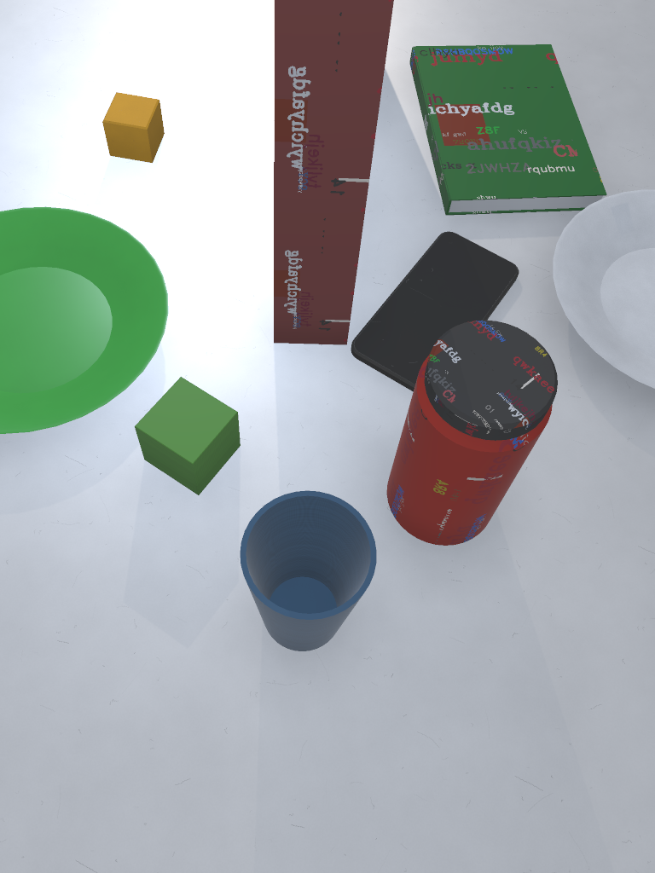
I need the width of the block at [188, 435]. 2.4 inches
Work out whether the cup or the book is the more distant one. the book
